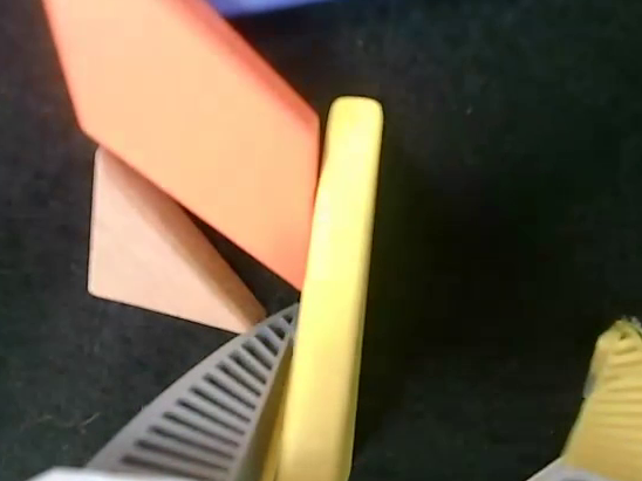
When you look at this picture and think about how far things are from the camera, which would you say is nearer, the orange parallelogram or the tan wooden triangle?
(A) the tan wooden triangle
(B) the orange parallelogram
B
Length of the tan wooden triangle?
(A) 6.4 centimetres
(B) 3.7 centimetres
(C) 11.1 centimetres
B
